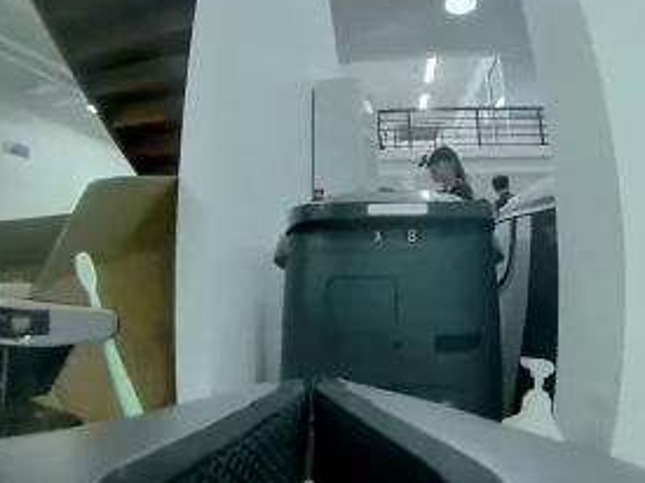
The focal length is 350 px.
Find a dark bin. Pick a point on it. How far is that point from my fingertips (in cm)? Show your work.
Where the fingertips would meet: pixel (295, 367), depth ~ 10.7 cm
Dark bin: pixel (406, 296), depth ~ 78.1 cm
Forward = object depth - fingertip depth = 78.1 - 10.7 = 67.4 cm
Right of the fingertips ~ 21.1 cm
Down from the fingertips ~ 16.5 cm
Total distance = sqrt(forward**2 + right**2 + down**2) = sqrt(67.4**2 + 21.1**2 + 16.5**2) = 72.5 cm
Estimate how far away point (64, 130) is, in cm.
308.7
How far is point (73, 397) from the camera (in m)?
0.610
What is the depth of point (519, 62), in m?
5.888
